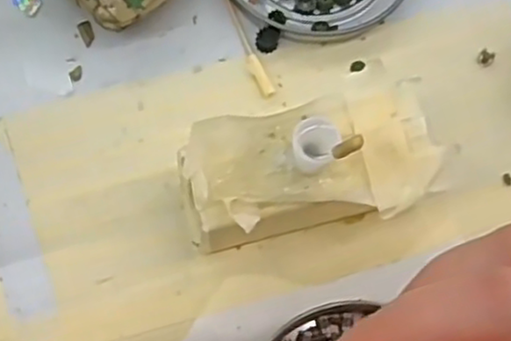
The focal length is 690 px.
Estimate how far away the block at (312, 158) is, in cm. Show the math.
Edge pixels: (184, 199), (445, 146)
Actual size ≈ 8.8 cm
Size in pixels = sqrt((445 - 184)^2 + (199 - 146)^2) = 266 px
Distance from the camera = focal length * actual size / size in pixels = 690 * 8.8 / 266 = 22.8 cm
